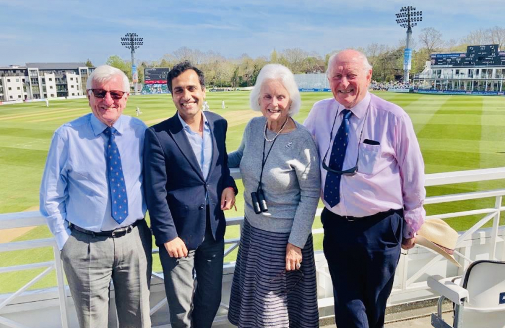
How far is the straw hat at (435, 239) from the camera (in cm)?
190.2
